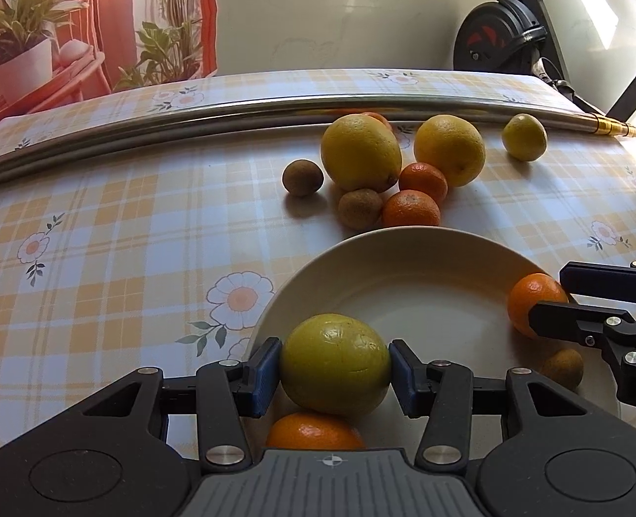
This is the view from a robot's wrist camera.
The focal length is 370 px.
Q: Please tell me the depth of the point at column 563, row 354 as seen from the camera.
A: 16.1 centimeters
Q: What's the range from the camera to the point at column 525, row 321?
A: 17.0 centimeters
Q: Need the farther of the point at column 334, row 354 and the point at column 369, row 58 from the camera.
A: the point at column 369, row 58
